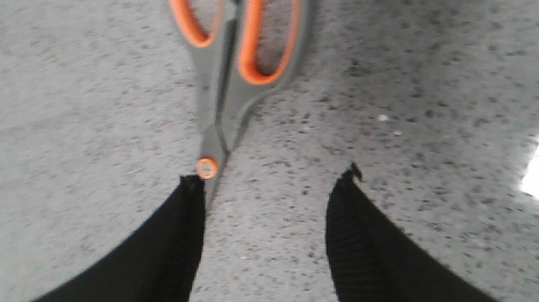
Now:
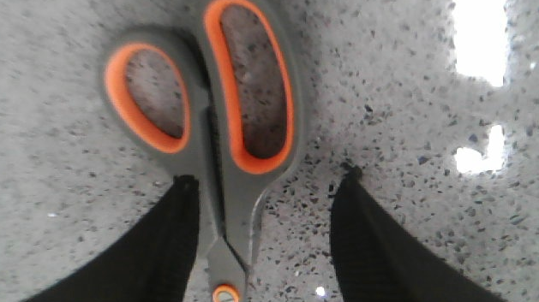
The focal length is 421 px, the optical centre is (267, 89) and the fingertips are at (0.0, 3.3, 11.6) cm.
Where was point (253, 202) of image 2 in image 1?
[244, 104]
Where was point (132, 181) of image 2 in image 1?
[169, 61]
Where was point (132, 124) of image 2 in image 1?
[178, 16]
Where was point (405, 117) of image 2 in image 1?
[381, 78]
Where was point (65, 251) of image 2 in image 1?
[113, 97]
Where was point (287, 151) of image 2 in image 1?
[278, 73]
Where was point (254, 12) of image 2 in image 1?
out of view
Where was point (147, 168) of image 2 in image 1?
[182, 54]
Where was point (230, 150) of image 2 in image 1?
[240, 58]
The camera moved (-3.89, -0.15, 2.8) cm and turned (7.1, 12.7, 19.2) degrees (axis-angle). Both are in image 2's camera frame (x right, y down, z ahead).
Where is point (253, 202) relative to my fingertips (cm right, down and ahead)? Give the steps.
Match in image 1: (244, 104)
Lens distortion: small
Corrected for the turn = (244, 104) rotated by (-7.1, -12.7, -19.2) degrees = (164, 181)
Disparity in x = 164 − 253 = -89 px
Pixels from centre = 164 − 267 = -103 px
Depth = (focal length × move right − pixels from centre × move ahead) / disparity = (421 × (-3.89) − (-103) × 2.8) / (-89) = (-1637.69 − (-288.4)) / (-89) = -1349.29 / (-89) = 15.2 cm
Right of the camera = (x − centre x) × depth / focal length = (253 − 267) × 15.2 / 421 = -0.5 cm
Down from the camera = (y − centre y) × depth / focal length = (202 − 89) × 15.2 / 421 = 4.1 cm
Offset = (right, down, depth) − fingertips = (-0.5, 4.1, 15.2) − (0.0, 3.3, 11.6) = (-0.5, 0.8, 3.6) cm
If I closed now, would that point be between the fingertips? no
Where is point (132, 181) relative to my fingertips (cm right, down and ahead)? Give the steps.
Match in image 1: (169, 61)
Lens distortion: small
Corrected for the turn = (169, 61) rotated by (-7.1, -12.7, -19.2) degrees = (69, 166)
Disparity in x = 69 − 132 = -63 px
Pixels from centre = 69 − 267 = -198 px
Depth = (focal length × move right − pixels from centre × move ahead) / disparity = (421 × (-3.89) − (-198) × 2.8) / (-63) = (-1637.69 − (-554.4)) / (-63) = -1083.29 / (-63) = 17.2 cm
Right of the camera = (x − centre x) × depth / focal length = (132 − 267) × 17.2 / 421 = -5.5 cm
Down from the camera = (y − centre y) × depth / focal length = (181 − 89) × 17.2 / 421 = 3.8 cm
Offset = (right, down, depth) − fingertips = (-5.5, 3.8, 17.2) − (0.0, 3.3, 11.6) = (-5.5, 0.5, 5.6) cm
If I closed now, would that point be between the fingertips? no
